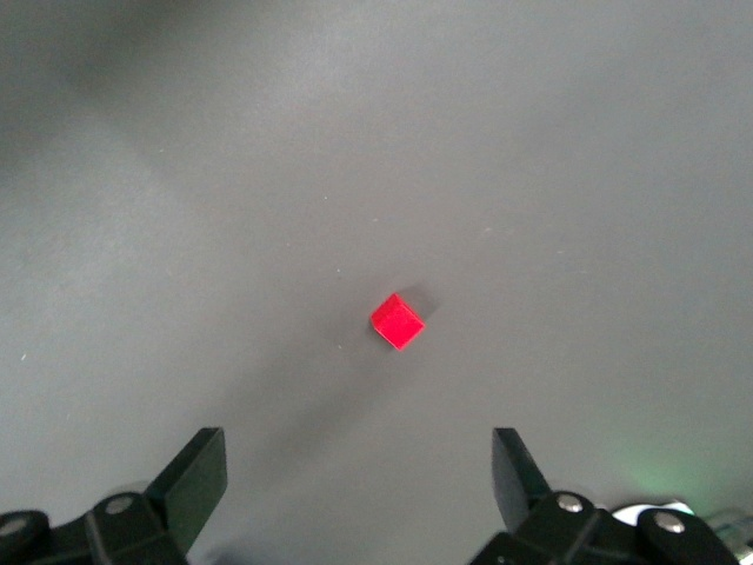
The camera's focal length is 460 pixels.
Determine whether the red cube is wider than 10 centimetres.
no

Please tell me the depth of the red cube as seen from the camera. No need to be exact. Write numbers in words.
forty-four centimetres

